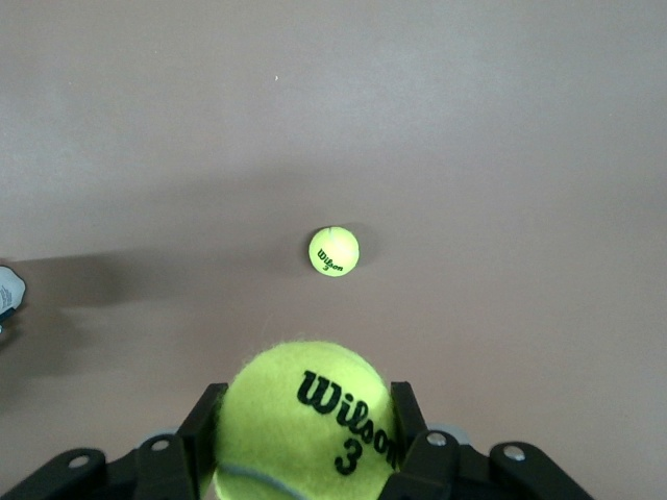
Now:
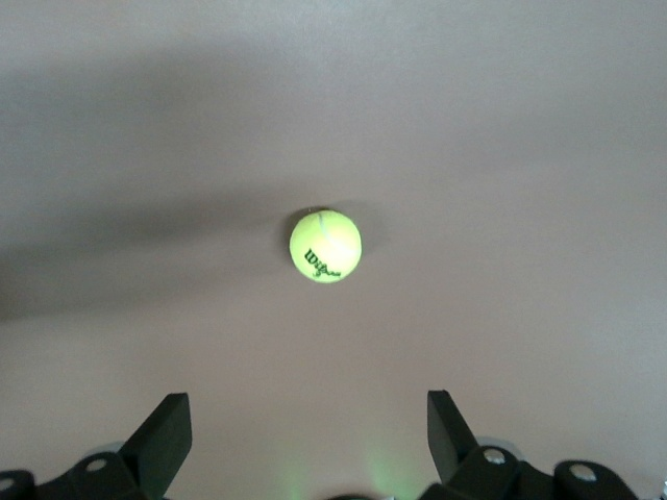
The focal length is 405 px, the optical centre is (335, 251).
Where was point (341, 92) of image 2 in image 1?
[346, 149]
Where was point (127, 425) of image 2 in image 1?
[183, 395]
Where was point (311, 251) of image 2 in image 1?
[321, 250]
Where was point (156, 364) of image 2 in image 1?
[210, 342]
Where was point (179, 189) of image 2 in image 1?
[239, 210]
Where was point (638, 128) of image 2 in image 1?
[568, 175]
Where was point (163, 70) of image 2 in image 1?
[236, 136]
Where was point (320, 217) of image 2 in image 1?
[329, 229]
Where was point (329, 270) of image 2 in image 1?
[334, 264]
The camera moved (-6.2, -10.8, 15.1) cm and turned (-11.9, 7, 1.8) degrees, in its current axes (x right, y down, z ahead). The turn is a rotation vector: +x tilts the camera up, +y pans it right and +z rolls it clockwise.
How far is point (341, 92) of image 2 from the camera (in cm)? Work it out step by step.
Match in image 1: (346, 149)
Lens distortion: small
With the camera's turn undone = (346, 149) rotated by (11.9, -7, -1.8) degrees = (290, 53)
Disparity in x = 290 - 341 = -51 px
Pixels from centre = 290 - 335 = -45 px
Depth = (focal length · move right - pixels from centre · move ahead) / disparity = (405 · (-6.2) - (-45) · 15.1) / (-51) = (-2511 - (-679.5)) / (-51) = -1831.5 / (-51) = 35.9 cm
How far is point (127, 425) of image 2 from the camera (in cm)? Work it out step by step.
Match in image 1: (183, 395)
Lens distortion: small
With the camera's turn undone = (183, 395) rotated by (11.9, -7, -1.8) degrees = (137, 316)
Disparity in y = 316 - 425 = -109 px
Pixels from centre = 316 - 251 = 65 px
Depth = (focal length · move down - pixels from centre · move ahead) / disparity = (405 · (-10.8) - 65 · 15.1) / (-109) = (-4374 - 981.5) / (-109) = -5355.5 / (-109) = 49.1 cm
